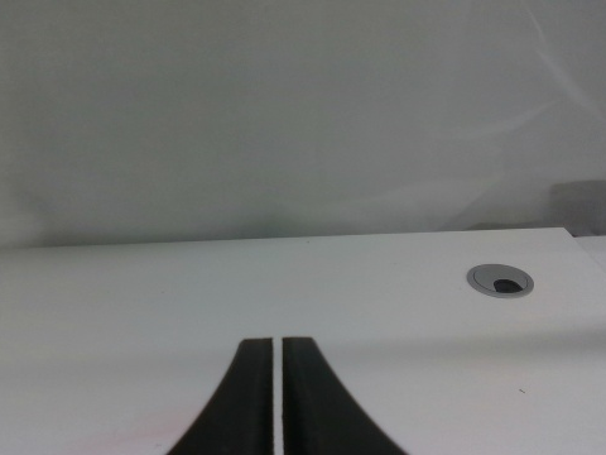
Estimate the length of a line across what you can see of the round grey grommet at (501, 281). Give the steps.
Actual span ≈ 5.6 cm
Endpoints: (467, 281), (532, 281)
Apparent span = 532 - 467 = 65 px
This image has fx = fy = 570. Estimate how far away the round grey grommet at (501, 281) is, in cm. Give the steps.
Distance from the camera = focal length · actual span / apparent span = 570 · 5.6 / 65 = 49.1 cm
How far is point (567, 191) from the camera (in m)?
0.621
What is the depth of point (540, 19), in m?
0.533
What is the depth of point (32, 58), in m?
0.529
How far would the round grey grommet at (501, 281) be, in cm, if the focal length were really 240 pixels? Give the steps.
Distance from the camera = focal length · actual span / apparent span = 240 · 5.6 / 65 = 20.7 cm
